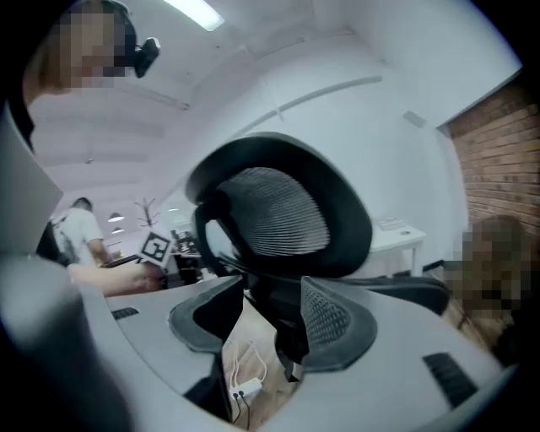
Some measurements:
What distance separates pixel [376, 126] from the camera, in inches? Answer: It's about 34.1 inches away.
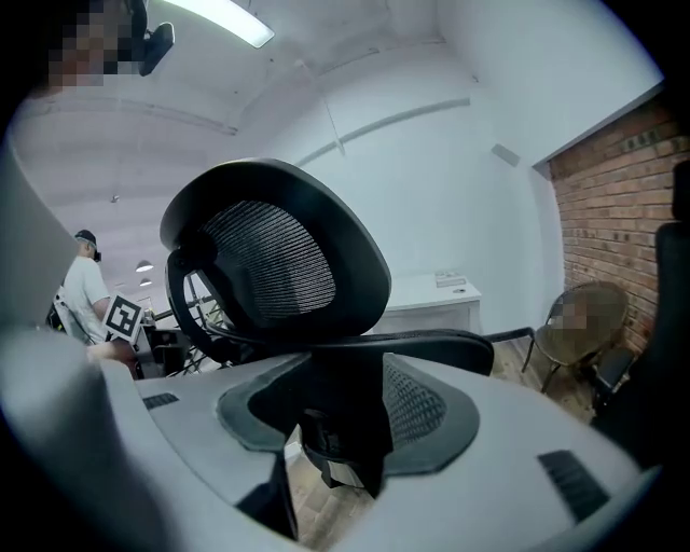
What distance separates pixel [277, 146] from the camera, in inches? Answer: It's about 61.6 inches away.
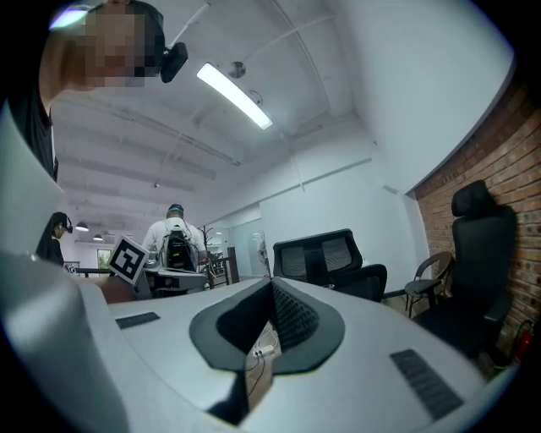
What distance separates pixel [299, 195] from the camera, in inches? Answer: It's about 91.1 inches away.
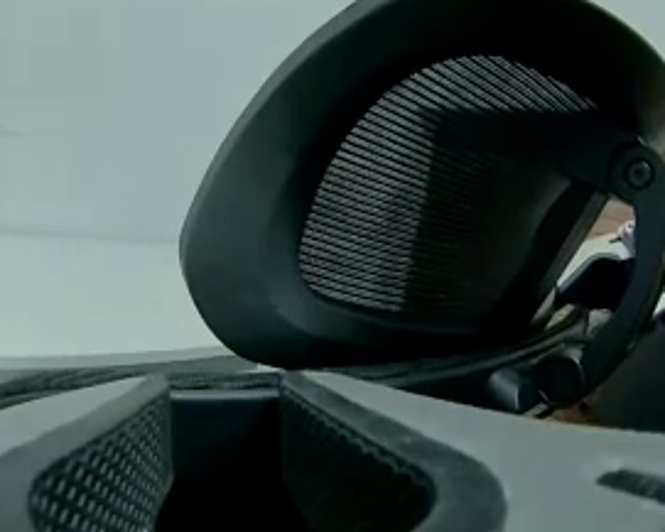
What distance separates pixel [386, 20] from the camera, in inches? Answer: It's about 4.5 inches away.
